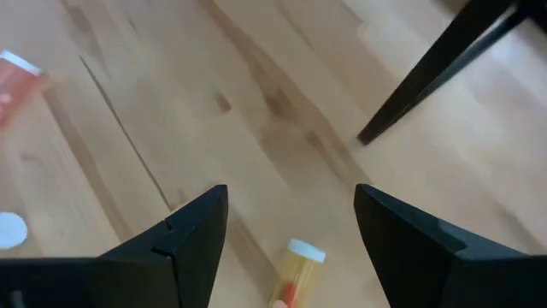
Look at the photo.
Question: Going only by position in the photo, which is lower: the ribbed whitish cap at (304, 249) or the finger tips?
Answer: The ribbed whitish cap at (304, 249)

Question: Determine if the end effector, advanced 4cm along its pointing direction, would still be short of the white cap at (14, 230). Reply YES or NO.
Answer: YES

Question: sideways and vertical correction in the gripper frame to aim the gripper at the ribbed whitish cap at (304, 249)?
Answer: Right 1.4cm; down 8.4cm

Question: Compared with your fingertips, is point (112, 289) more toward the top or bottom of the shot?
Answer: Bottom

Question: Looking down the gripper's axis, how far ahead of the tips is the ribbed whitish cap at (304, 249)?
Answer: Approx. 7.0cm

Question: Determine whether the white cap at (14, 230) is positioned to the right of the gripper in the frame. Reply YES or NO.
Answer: NO

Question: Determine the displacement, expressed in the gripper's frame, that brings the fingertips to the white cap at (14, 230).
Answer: Left 20.2cm; down 7.1cm; forward 7.3cm

